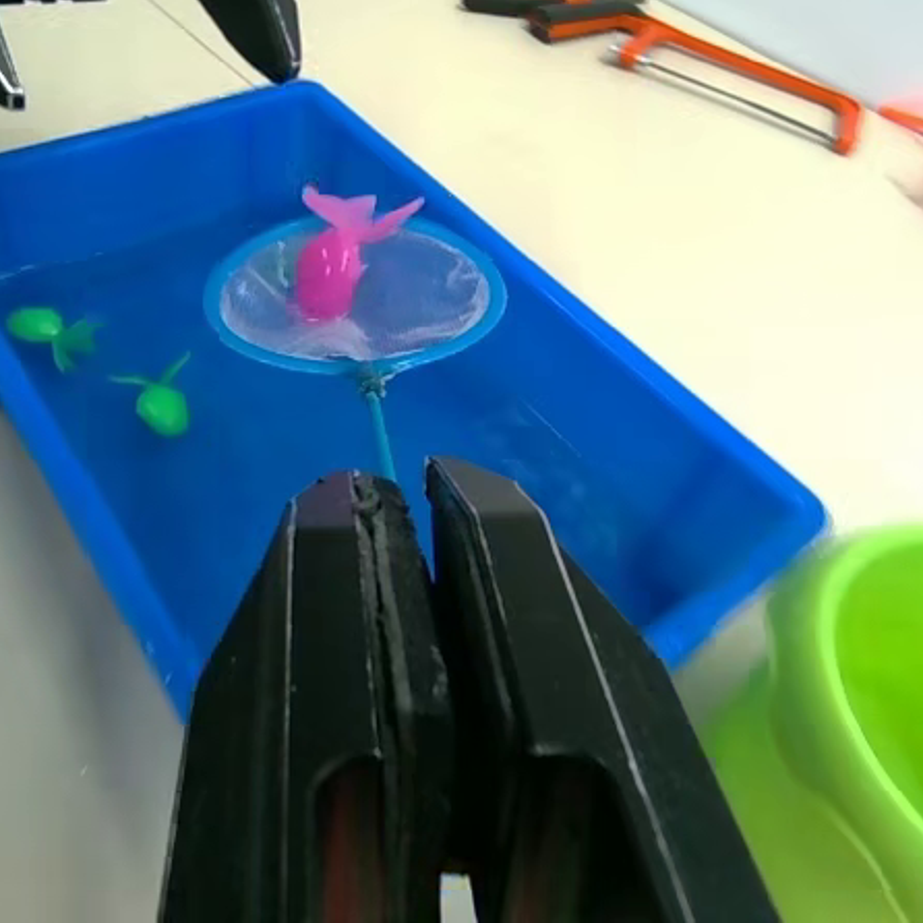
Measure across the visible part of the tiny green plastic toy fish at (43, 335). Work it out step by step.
Actual size ≈ 3.4 cm
Edge pixels: (7, 324), (92, 351)
Apparent size = √((92 − 7)² + (351 − 324)²) = 89 px
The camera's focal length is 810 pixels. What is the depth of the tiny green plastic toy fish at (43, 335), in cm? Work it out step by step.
Depth = focal length × actual size ÷ apparent size = 810 × 3.4 ÷ 89 = 30.9 cm
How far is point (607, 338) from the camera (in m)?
0.28
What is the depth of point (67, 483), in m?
0.23
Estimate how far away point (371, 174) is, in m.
0.36
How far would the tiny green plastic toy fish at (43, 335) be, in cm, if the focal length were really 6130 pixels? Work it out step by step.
Depth = focal length × actual size ÷ apparent size = 6130 × 3.4 ÷ 89 = 234.2 cm
